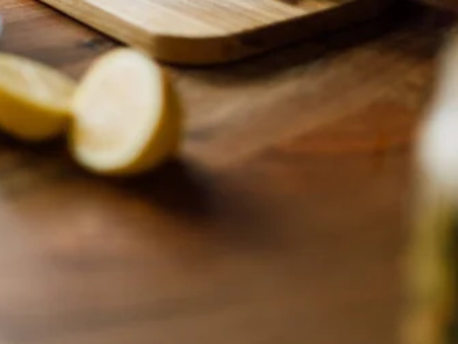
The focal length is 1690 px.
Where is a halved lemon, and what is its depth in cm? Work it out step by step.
Location: (125, 116)
Edges: (114, 174), (136, 50)
Span in the image = √((136 − 114)² + (174 − 50)²) = 126 px
True span ≈ 6.8 cm
Depth = focal length × true span ÷ span in the image = 1690 × 6.8 ÷ 126 = 91.2 cm
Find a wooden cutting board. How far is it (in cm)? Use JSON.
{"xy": [142, 4], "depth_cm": 110.4}
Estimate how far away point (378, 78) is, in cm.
103.9
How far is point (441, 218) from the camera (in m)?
0.725
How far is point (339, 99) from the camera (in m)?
1.008
